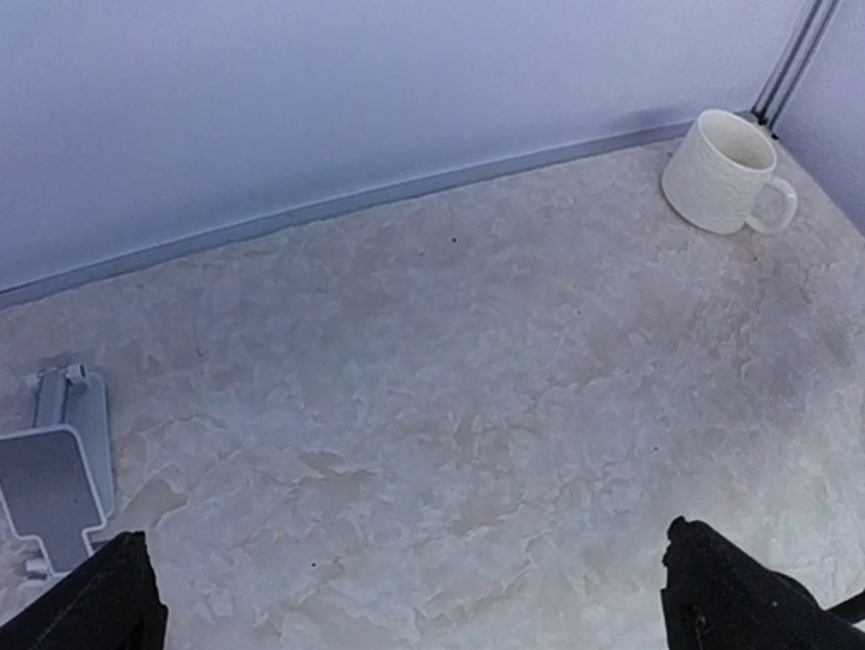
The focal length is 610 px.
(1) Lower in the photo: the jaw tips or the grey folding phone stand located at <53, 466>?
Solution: the jaw tips
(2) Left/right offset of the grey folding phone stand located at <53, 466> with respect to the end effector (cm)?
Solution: 20.5 centimeters to the left
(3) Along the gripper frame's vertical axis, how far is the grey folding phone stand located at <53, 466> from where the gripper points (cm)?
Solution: 14.8 centimeters down
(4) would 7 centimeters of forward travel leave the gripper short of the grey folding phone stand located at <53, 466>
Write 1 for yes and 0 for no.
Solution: 1
